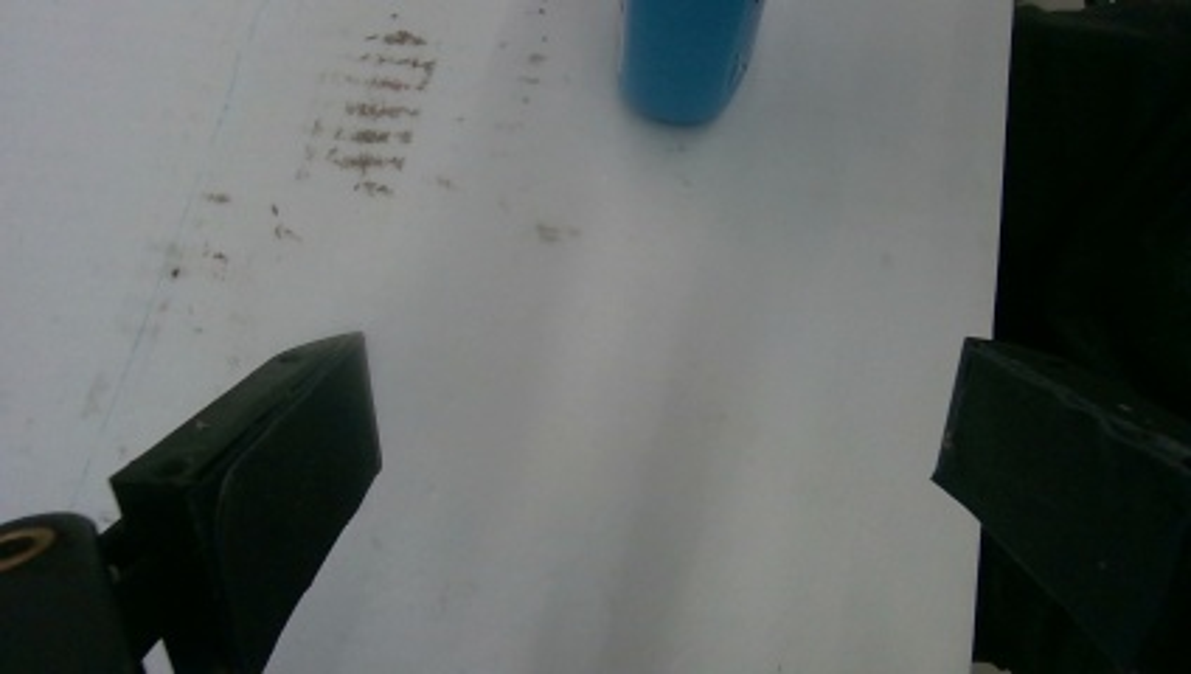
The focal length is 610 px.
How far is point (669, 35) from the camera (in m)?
0.193
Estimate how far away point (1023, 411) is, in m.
0.073
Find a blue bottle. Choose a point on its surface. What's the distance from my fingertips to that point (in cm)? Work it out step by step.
Where the fingertips would meet: at (648, 377), depth ≈ 11.4 cm
Blue bottle: at (689, 35), depth ≈ 19.1 cm
Forward = object depth - fingertip depth = 19.1 - 11.4 = 7.7 cm
Right of the fingertips ≈ 2.0 cm
Down from the fingertips ≈ -10.3 cm
Total distance = √(forward² + right² + down²) = √(7.7² + 2.0² + (-10.3)²) = 13.0 cm
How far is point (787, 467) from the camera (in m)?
0.203
